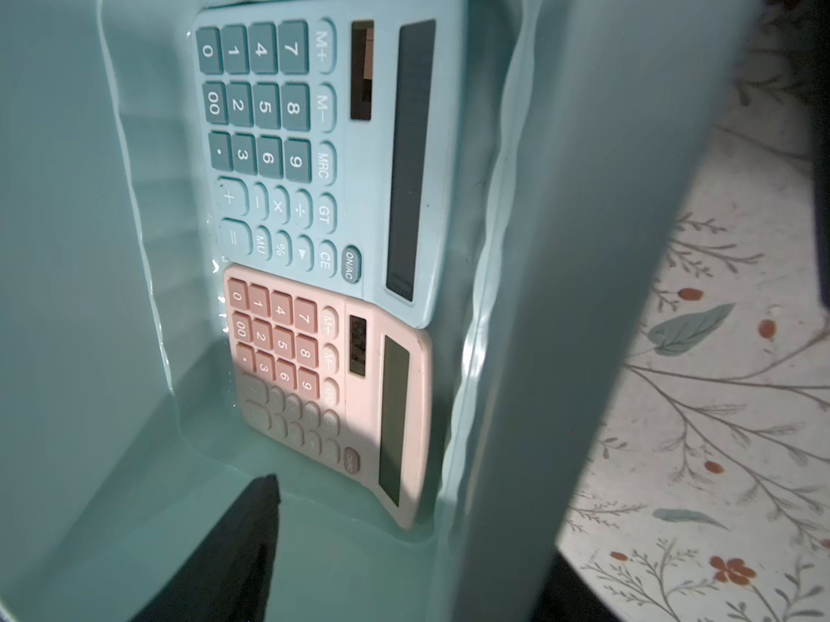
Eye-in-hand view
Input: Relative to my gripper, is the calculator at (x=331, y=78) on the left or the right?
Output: left
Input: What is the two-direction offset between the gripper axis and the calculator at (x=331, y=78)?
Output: 2.1 cm left and 9.2 cm up
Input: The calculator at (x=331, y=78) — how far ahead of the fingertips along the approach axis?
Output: 11.1 cm
